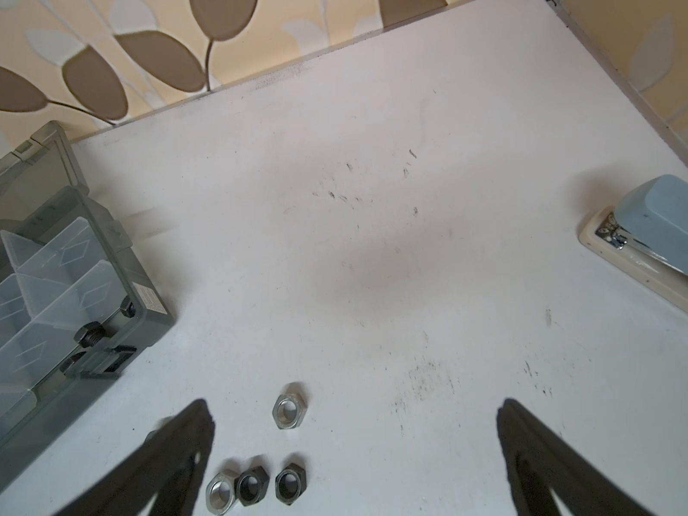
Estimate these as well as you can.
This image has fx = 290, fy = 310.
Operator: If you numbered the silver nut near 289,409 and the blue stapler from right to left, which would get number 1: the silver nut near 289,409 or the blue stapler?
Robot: the blue stapler
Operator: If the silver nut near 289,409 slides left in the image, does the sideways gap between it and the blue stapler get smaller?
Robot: no
